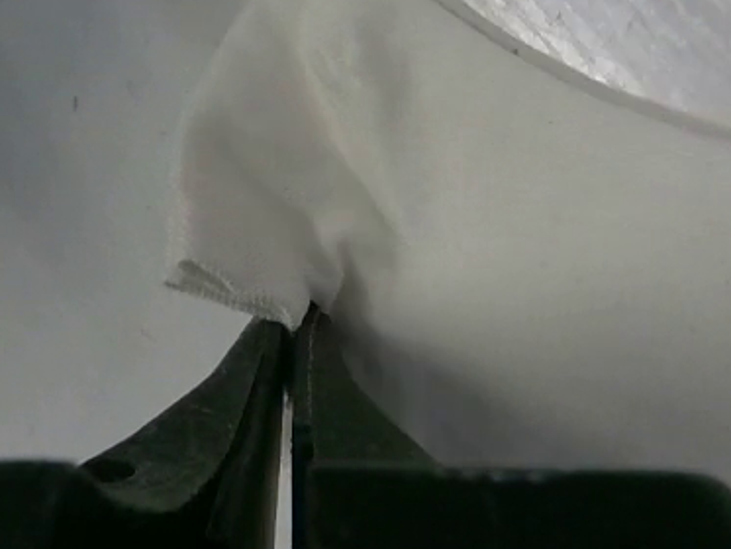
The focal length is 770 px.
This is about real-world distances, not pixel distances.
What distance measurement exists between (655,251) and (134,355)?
139mm

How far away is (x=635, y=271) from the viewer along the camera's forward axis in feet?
0.386

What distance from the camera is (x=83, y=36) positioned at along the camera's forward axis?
0.599 feet

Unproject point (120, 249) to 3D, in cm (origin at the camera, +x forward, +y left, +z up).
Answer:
(19.6, 6.3, 0.6)

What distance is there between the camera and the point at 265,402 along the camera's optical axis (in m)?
0.101

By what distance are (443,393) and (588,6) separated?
0.232 feet

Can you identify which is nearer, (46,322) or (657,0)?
(657,0)

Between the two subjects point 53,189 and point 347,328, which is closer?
point 347,328

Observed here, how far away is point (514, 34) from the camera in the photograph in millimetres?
119

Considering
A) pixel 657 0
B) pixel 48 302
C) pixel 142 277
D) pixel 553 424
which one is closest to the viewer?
pixel 657 0

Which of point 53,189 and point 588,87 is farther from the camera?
point 53,189

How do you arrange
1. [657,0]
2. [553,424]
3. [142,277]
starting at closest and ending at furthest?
[657,0], [553,424], [142,277]

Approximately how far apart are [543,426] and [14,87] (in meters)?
0.166

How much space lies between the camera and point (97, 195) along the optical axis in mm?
196

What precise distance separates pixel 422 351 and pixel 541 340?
0.023 metres

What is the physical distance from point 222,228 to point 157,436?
6.6cm

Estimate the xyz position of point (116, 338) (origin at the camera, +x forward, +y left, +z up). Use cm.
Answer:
(20.8, 6.8, -1.7)

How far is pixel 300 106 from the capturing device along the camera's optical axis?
5.62 inches

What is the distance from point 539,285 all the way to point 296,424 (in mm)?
53

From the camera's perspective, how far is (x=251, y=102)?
0.146 meters

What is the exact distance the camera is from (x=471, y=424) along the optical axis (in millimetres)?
143

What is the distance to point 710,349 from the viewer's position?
115 mm

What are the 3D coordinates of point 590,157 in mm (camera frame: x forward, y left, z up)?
(117, -34, 18)
